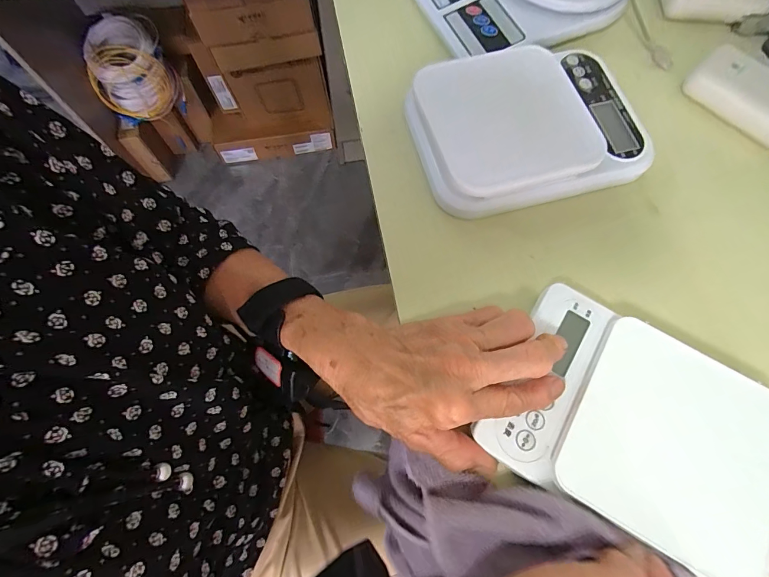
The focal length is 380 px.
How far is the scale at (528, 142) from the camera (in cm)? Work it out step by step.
Endpoints: (416, 150), (628, 102)
True size ≈ 19.1 cm
Apparent size = √((628 − 416)² + (150 − 102)²) = 217 px
Depth = focal length × true size / apparent size = 380 × 19.1 / 217 = 33.4 cm
